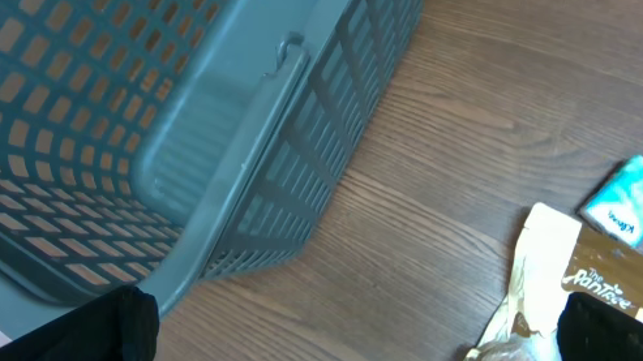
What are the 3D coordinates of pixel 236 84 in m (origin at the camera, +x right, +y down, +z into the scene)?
(-0.099, -0.114, 0.505)

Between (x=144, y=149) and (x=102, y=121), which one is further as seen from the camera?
(x=144, y=149)

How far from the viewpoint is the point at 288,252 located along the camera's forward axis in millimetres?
393

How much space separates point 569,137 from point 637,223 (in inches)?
4.11

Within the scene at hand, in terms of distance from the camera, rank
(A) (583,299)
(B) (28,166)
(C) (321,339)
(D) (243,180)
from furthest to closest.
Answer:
(C) (321,339) → (B) (28,166) → (D) (243,180) → (A) (583,299)

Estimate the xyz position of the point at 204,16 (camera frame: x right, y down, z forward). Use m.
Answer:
(-0.137, -0.193, 0.500)

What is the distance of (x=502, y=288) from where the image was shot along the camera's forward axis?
398 mm

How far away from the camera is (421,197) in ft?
1.438

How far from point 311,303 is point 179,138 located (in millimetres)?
241

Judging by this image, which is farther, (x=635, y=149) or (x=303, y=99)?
(x=635, y=149)

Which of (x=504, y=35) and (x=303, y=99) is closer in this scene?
(x=303, y=99)

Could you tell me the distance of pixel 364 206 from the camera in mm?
452

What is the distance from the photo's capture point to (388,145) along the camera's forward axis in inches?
18.15

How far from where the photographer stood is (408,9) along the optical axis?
0.372m

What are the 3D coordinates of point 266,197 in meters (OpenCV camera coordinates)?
(-0.033, 0.010, 0.261)

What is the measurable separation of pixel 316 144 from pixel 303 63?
10.8 centimetres

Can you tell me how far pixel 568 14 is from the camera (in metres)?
0.443

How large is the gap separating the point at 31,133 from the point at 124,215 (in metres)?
0.106

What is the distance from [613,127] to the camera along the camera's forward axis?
0.404m

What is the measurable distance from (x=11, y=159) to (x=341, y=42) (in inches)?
12.04

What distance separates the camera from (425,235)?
0.429 m

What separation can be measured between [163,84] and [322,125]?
10.93 inches

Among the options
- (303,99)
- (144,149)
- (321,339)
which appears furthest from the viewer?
(144,149)
